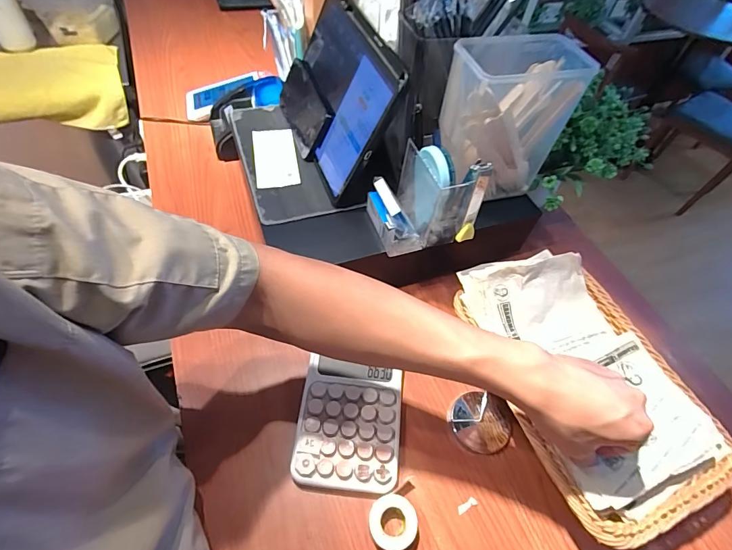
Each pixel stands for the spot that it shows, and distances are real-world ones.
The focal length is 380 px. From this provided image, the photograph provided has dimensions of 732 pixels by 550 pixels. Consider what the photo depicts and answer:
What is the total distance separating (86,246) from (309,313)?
143 mm

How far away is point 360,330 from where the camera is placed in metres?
0.29

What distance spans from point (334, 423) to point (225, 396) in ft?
0.44

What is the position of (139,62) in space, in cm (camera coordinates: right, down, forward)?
(-50.2, -47.0, 86.1)

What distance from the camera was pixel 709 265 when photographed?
1930mm

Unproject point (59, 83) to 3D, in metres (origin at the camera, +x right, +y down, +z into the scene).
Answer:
(-0.726, -0.452, 0.918)

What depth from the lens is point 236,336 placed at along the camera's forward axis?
48.2cm

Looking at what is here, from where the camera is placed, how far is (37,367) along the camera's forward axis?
0.20 metres

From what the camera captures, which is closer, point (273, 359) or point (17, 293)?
point (17, 293)

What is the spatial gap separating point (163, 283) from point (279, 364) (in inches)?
10.66

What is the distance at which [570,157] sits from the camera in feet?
1.77

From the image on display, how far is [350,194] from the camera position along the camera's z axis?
1.597 feet

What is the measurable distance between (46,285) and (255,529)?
1.009 ft

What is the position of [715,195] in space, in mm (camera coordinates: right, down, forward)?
(1931, -437, 2105)

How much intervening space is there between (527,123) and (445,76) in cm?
12.4

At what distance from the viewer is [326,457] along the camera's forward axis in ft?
1.28

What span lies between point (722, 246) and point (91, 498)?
2719 mm

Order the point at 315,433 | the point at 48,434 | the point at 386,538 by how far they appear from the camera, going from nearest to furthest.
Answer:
1. the point at 48,434
2. the point at 386,538
3. the point at 315,433

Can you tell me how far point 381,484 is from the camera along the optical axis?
15.02 inches

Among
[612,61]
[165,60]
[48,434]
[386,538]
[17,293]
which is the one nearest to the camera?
[17,293]

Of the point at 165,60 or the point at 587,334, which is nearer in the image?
the point at 587,334

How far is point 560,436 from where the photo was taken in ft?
0.97

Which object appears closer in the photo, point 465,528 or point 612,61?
point 465,528
